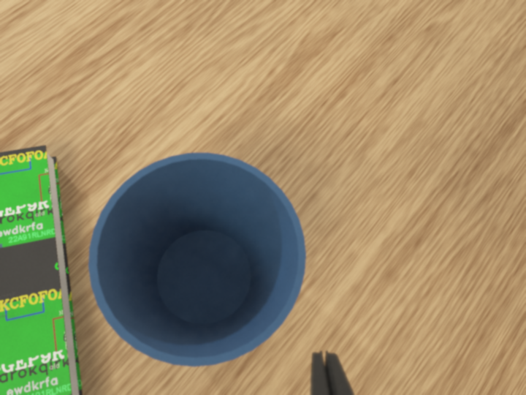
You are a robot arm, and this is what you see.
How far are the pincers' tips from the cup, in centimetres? ~12.9 cm
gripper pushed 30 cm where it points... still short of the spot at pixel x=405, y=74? No
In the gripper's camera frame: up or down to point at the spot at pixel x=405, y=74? Up
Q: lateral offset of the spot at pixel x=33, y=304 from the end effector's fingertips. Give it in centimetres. 13.2 cm left
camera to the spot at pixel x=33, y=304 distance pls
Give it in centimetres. ~20.6 cm
